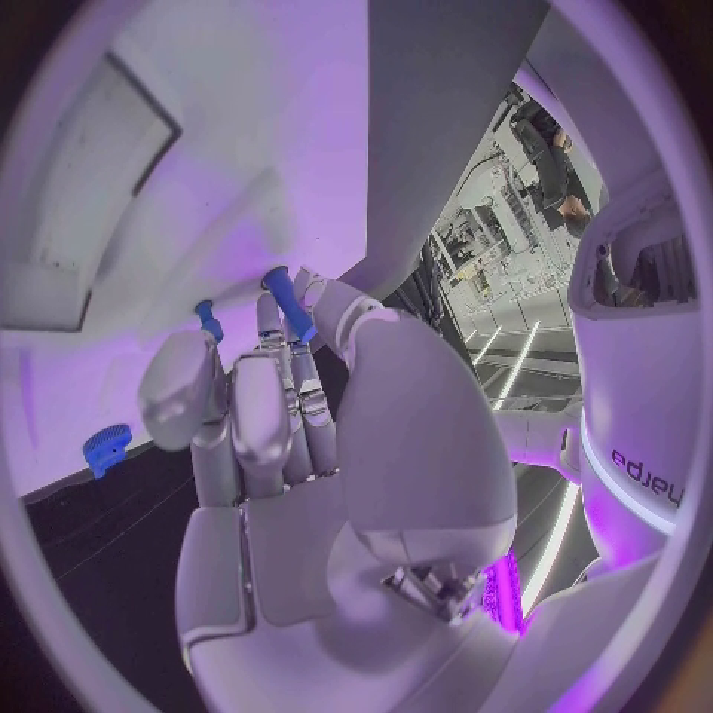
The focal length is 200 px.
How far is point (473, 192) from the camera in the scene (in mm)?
1631

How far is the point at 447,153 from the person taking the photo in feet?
0.428

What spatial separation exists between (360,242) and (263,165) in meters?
0.139

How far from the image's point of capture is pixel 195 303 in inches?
3.74

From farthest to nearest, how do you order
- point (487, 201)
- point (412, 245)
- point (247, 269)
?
point (487, 201)
point (412, 245)
point (247, 269)

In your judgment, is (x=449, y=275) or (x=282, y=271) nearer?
(x=282, y=271)

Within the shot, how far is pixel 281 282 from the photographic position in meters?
0.123

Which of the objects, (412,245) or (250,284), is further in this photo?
(412,245)

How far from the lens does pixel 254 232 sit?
9.1cm

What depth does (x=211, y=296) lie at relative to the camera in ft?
0.332

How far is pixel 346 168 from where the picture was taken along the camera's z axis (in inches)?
3.75

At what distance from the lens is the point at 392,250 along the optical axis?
0.916 ft

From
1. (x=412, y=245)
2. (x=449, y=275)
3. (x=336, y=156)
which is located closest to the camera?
(x=336, y=156)

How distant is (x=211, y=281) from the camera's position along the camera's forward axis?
0.093 metres

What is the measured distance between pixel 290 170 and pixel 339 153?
0.091 ft

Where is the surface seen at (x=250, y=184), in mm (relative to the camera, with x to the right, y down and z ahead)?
(-42, -58, 67)

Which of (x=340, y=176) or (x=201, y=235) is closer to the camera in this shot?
(x=201, y=235)

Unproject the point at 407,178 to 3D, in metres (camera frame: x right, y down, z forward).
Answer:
(0.049, -0.118, 0.139)

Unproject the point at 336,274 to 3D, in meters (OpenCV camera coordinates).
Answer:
(-0.015, -0.074, 0.218)

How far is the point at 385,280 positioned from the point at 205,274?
380 mm

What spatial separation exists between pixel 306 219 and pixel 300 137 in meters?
0.049

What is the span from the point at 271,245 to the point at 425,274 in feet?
2.175

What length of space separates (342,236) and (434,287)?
1.778 ft
